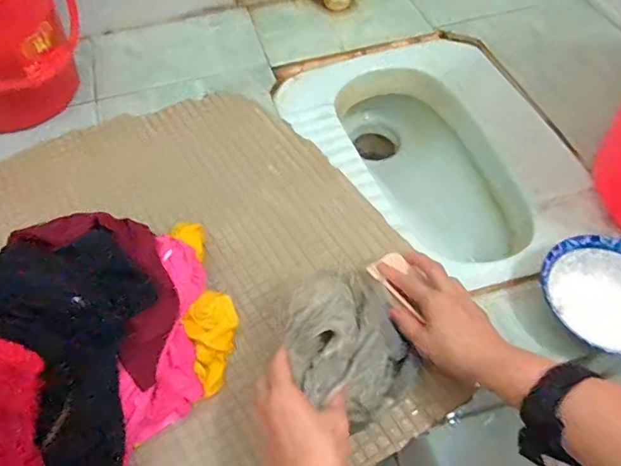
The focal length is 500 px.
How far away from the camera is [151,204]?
26.62 inches

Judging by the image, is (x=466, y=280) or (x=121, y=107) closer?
(x=466, y=280)

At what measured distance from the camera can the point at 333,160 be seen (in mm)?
707

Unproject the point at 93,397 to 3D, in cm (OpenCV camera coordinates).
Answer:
(-20.4, 15.4, 45.1)

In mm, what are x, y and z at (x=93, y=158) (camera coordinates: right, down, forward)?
(-319, -110, 707)

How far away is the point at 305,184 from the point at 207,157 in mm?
156

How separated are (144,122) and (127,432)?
46.6 centimetres

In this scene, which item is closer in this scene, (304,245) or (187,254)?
(187,254)

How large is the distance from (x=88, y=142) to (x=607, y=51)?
805 mm

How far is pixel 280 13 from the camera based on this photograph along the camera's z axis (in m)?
0.90

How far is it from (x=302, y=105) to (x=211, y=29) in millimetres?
231

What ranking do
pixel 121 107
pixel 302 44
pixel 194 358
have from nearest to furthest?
1. pixel 194 358
2. pixel 121 107
3. pixel 302 44

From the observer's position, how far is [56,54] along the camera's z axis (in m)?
0.70

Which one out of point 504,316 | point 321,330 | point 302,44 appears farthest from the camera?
point 302,44

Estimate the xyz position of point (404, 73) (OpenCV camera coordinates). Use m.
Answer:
(0.154, -0.265, 0.837)

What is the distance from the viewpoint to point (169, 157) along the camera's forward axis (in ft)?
2.38

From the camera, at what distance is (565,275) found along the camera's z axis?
59.9 centimetres

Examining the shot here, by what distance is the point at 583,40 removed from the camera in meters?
0.82

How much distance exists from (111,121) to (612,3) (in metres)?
0.87

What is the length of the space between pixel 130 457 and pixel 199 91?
56.4cm

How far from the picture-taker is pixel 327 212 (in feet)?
2.19

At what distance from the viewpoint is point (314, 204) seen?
2.215 feet

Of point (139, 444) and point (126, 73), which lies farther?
point (126, 73)
